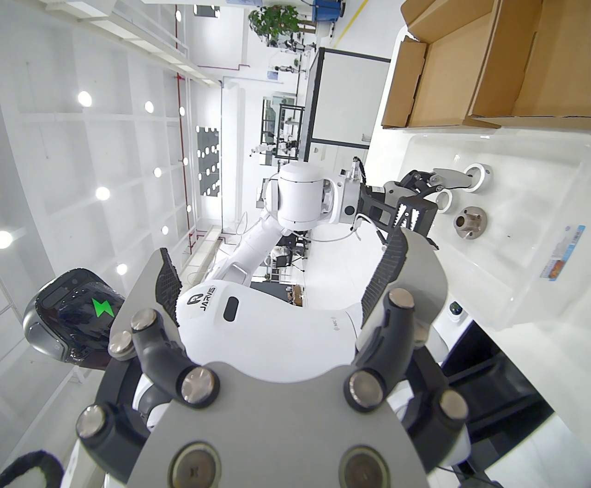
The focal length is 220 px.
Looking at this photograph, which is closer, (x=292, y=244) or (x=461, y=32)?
(x=461, y=32)

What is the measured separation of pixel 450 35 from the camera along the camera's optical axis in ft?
1.40

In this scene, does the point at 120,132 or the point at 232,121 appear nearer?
the point at 120,132

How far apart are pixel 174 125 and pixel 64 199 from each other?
135.10 inches

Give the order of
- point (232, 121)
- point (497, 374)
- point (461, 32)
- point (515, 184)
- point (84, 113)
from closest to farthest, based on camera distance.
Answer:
point (515, 184), point (461, 32), point (497, 374), point (84, 113), point (232, 121)

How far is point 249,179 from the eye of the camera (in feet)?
21.31

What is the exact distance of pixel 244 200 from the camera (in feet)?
22.07

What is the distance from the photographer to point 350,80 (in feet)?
3.01

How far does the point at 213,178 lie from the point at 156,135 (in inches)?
70.36

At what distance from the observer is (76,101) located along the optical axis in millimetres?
3238

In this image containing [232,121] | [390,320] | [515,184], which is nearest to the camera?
[390,320]

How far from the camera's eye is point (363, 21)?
259.0 centimetres

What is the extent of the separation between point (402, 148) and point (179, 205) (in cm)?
661.1

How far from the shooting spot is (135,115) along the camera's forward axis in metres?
4.41

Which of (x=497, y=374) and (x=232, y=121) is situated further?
(x=232, y=121)

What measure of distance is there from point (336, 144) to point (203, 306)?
91.7 centimetres

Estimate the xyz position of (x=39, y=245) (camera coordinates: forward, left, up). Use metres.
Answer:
(2.893, 3.297, -0.109)

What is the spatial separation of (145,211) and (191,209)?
1.78 metres

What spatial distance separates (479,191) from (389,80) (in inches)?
22.58

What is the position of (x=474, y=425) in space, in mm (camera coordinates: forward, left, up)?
(566, -556, -539)

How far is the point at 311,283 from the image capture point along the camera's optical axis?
184.76 inches

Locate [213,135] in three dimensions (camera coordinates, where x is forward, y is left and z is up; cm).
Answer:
(610.4, 190.5, 281.9)

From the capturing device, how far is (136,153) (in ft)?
15.03
